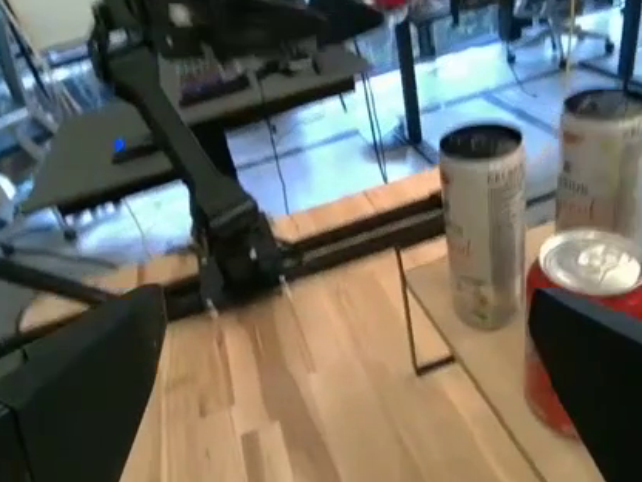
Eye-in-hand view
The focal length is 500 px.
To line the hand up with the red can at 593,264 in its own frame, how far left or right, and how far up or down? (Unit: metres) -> Move the gripper 0.140 m to the right and 0.062 m down.
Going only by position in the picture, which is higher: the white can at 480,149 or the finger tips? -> In the picture, the white can at 480,149 appears higher than the finger tips.
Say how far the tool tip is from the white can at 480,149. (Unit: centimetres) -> About 25.0 cm from the white can at 480,149.
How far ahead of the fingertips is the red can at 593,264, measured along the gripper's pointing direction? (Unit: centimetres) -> About 14.7 cm along the axis.
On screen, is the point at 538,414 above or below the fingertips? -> In the image, the point at 538,414 is below the fingertips.
